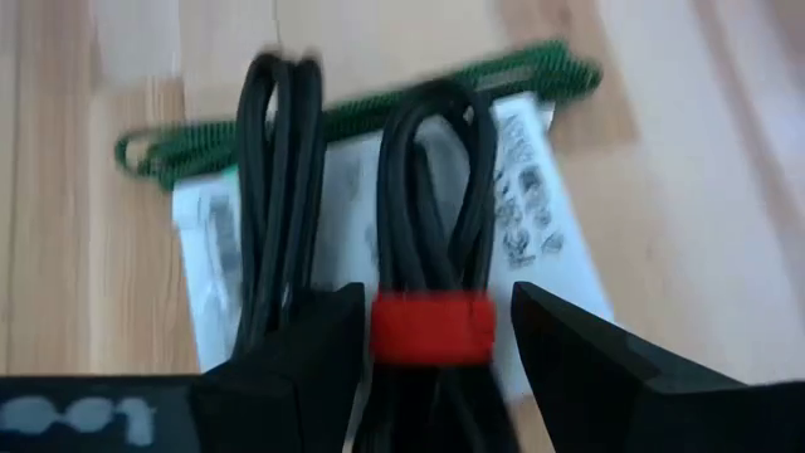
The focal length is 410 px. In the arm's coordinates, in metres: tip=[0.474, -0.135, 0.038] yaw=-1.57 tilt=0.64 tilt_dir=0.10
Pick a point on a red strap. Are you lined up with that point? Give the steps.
Red strap: at (432, 326)
Where the gripper would land, going straight down: (442, 301)
Offset right in the picture ~ -0.003 m
Offset up in the picture ~ -0.008 m
Picture right, in the arm's axes = (cos(yaw), sin(yaw)) = (cos(-1.57), sin(-1.57)) = (0.001, -1.000)
Picture up, in the arm's axes = (-sin(yaw), cos(yaw)) = (1.000, 0.001)
Move = offset right * picture right + offset up * picture up = -0.003 * (0.001, -1.000) + (-0.008) * (1.000, 0.001) = (-0.008, 0.003) m
New position = tip + move = (0.474, -0.135) + (-0.008, 0.003) = (0.466, -0.132) m
Length of the move = sqrt((-0.008)**2 + 0.003**2) = 0.009 m
Lined up (within 0.02 m)? 0.009 < 0.02, so yes
